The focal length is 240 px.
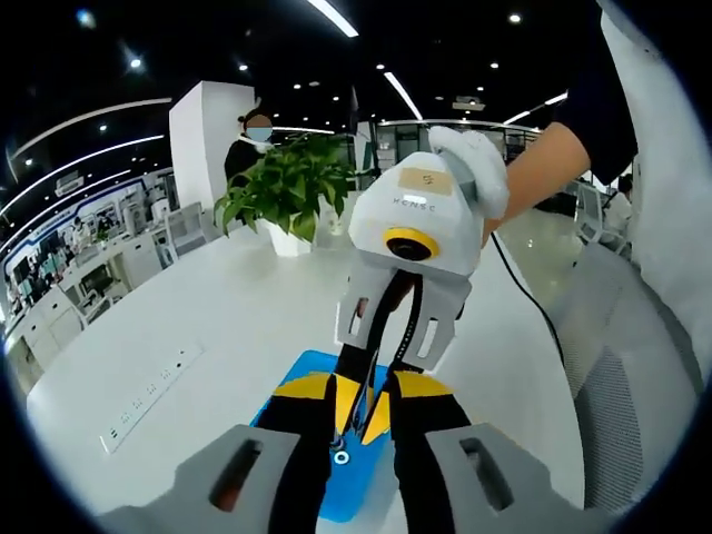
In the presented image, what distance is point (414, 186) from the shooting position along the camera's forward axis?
0.099 m

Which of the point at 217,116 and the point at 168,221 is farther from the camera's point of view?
the point at 217,116

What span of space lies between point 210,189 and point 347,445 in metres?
3.210

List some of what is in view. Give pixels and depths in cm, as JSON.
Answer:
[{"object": "washer", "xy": [340, 455], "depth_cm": 18.0}]

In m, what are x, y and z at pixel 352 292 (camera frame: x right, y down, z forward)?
(-0.006, 0.017, 0.160)

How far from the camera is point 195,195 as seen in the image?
2.590 m

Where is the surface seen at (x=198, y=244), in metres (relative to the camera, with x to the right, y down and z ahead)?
(-1.697, -0.247, 2.032)

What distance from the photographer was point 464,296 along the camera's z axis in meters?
0.141

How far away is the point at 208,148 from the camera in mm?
2294

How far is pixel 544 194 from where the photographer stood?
6.88 inches

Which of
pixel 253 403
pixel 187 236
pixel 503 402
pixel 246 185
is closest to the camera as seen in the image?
pixel 503 402

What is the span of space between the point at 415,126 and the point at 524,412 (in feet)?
19.645

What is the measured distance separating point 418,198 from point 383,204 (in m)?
0.016

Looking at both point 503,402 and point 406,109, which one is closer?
point 503,402

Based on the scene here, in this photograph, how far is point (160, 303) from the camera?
47.7 cm

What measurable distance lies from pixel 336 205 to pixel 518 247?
299.0 cm

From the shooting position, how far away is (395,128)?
16.370ft

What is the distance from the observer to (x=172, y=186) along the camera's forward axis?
4.113 m
